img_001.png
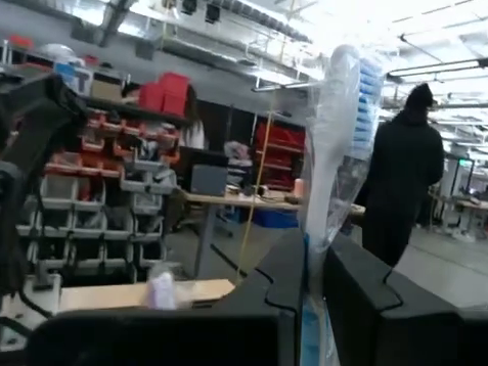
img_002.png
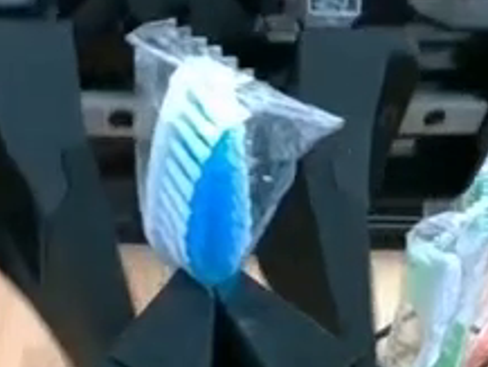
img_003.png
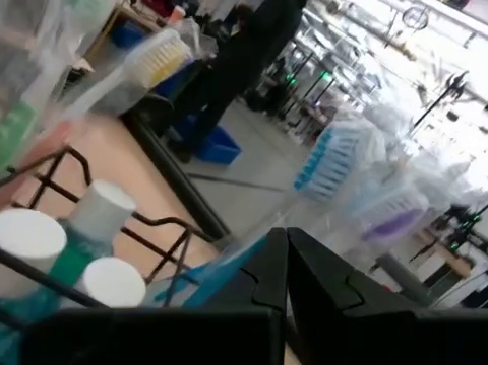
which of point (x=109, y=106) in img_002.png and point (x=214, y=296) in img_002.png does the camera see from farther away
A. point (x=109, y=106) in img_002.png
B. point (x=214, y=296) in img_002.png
A. point (x=109, y=106) in img_002.png
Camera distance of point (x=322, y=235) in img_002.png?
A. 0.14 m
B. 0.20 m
A. 0.14 m
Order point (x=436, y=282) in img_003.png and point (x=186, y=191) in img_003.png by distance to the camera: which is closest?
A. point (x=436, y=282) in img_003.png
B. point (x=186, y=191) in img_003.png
B. point (x=186, y=191) in img_003.png
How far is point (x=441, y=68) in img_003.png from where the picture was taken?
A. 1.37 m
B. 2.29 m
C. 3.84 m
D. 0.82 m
C. 3.84 m
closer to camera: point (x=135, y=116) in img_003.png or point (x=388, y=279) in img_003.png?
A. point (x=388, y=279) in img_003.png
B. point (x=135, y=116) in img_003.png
B. point (x=135, y=116) in img_003.png
